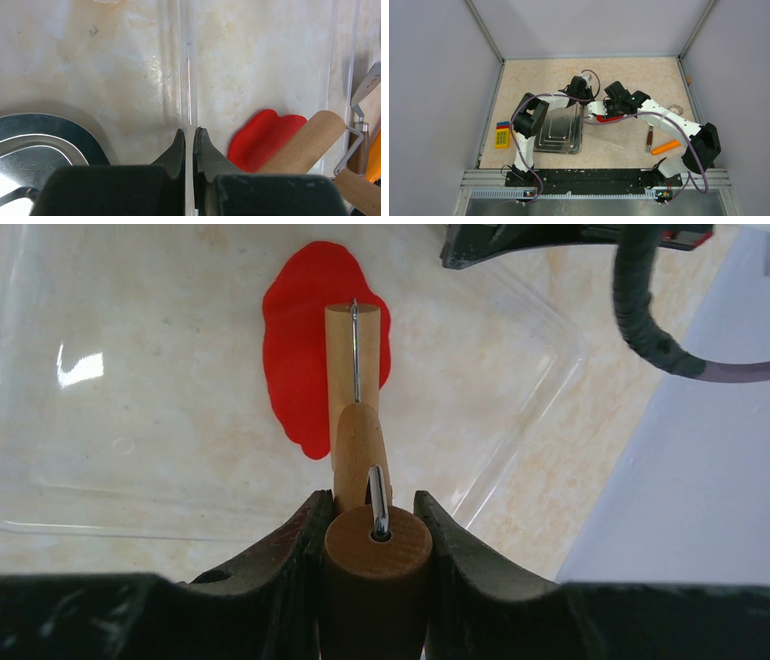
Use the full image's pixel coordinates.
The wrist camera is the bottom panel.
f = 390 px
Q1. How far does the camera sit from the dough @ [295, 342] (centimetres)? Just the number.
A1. 24.3

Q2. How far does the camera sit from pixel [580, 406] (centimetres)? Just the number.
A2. 42.5

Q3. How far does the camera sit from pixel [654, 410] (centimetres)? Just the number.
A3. 50.1

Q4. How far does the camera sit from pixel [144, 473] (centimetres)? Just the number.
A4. 24.5

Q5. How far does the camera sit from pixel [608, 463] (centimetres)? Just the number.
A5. 52.4

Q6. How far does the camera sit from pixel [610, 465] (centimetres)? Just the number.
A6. 53.0

